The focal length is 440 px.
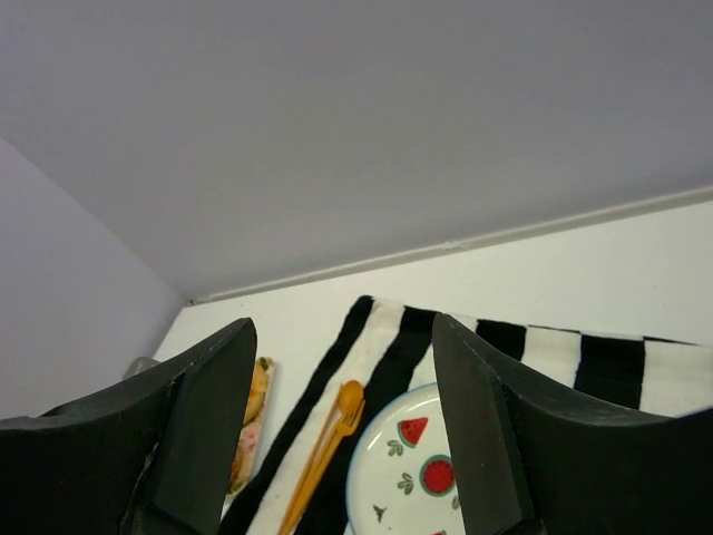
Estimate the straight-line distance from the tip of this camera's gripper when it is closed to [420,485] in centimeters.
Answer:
35.9

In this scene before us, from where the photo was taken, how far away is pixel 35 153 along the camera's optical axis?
2.490 feet

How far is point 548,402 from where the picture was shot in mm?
75

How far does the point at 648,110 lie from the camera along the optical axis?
49.9 cm

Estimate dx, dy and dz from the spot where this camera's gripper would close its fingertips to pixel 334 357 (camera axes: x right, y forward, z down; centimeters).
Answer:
(-2.8, 47.3, 10.3)

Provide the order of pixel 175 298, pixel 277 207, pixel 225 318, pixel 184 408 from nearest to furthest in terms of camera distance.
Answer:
1. pixel 184 408
2. pixel 277 207
3. pixel 225 318
4. pixel 175 298

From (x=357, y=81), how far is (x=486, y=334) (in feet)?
1.15

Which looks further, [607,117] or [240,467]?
[240,467]

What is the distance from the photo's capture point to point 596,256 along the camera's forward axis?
54.3 centimetres

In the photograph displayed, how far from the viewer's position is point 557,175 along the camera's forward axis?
1.914ft

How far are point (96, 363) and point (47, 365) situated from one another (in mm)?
83

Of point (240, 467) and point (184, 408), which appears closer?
point (184, 408)

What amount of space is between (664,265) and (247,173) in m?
0.58

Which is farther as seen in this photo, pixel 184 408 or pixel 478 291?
pixel 478 291

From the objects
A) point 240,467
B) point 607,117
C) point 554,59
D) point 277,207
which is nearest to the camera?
point 554,59

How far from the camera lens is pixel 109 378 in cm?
82.2

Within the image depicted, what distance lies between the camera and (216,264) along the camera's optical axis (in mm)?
883

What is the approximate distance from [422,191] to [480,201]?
0.279ft

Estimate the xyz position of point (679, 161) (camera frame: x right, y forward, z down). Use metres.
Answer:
(0.394, 0.534, -0.134)

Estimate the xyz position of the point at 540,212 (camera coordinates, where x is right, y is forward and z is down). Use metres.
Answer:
(0.262, 0.630, -0.083)

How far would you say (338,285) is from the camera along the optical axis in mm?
752

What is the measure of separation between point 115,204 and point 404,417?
66.2 cm

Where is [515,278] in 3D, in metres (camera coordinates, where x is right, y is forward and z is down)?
(0.207, 0.581, 0.010)

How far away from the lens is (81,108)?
26.26 inches

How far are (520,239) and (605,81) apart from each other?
0.744 feet

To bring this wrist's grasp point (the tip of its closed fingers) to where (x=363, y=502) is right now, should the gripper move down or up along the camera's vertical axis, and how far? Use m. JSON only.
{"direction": "down", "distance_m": 0.221}

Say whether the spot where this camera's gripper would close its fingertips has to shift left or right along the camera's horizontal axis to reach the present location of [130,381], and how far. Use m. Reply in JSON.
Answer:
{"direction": "left", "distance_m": 0.042}
